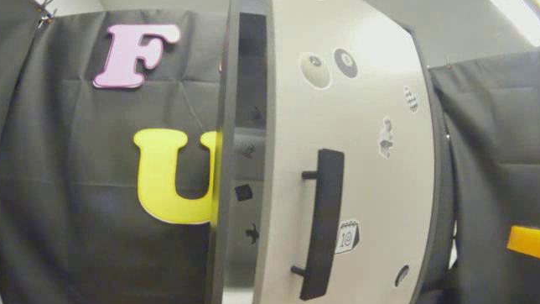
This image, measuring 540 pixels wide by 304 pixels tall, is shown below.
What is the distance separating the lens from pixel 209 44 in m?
1.075

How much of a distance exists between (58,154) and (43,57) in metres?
0.511

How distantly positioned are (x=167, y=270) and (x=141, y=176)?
40.2 centimetres

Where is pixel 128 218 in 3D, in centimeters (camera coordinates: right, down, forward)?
(-48.5, 25.8, 80.6)

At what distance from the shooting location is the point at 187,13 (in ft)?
3.434

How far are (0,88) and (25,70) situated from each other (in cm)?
15.9

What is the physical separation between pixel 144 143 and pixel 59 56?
0.628 metres

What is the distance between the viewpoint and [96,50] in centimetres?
89.7

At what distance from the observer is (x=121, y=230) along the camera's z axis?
0.789 meters

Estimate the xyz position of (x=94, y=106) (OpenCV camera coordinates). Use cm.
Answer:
(-65.0, -22.0, 84.9)

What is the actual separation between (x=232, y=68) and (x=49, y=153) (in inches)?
31.18

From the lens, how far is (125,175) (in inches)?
33.22

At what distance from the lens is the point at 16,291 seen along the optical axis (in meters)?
0.542

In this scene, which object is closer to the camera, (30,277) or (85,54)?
(30,277)

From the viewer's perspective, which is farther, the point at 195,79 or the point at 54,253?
the point at 195,79

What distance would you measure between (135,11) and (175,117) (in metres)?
0.654

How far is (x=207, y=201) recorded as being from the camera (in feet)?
2.944

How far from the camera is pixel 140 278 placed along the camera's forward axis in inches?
30.79

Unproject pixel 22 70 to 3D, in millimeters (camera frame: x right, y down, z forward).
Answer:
(-973, -441, 703)

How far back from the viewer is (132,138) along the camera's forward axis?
88.1 centimetres
